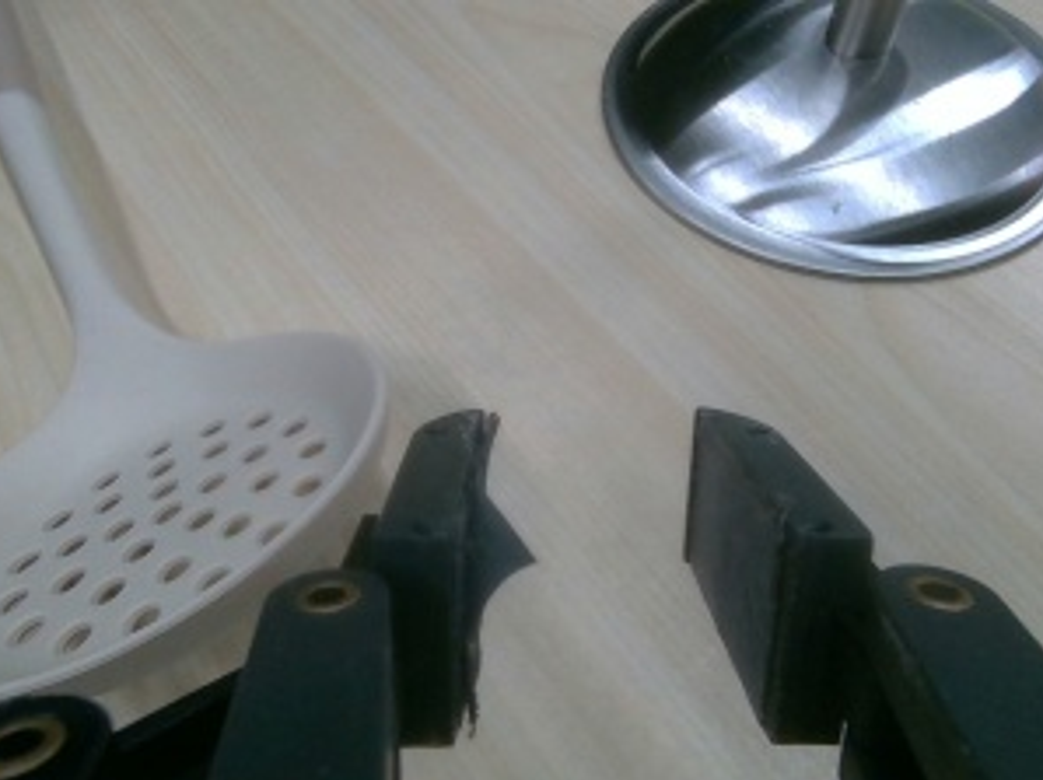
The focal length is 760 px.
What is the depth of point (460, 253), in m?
0.218
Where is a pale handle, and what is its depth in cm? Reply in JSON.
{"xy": [43, 148], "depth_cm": 24.5}
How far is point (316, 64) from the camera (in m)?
0.261
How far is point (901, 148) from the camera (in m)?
0.223
